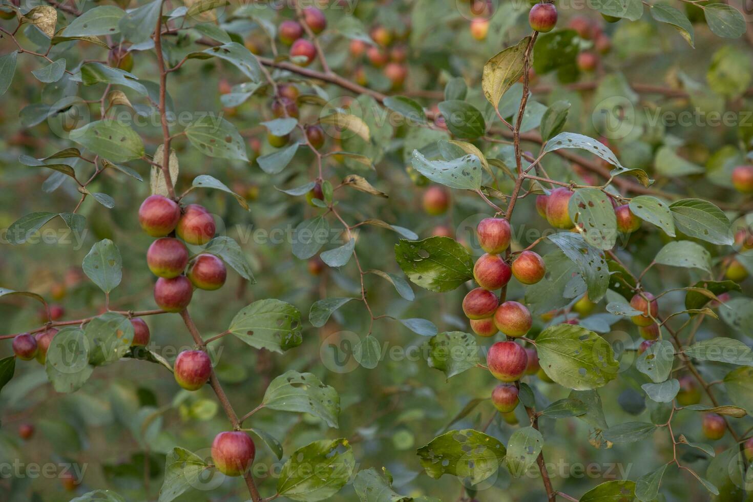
the green leaf @ (462, 455) depth (from camera): 543 millimetres
the point at (126, 150) camera range: 523 millimetres
point-to-point distance the point at (440, 352)–the small round fruit @ (232, 452): 142 millimetres
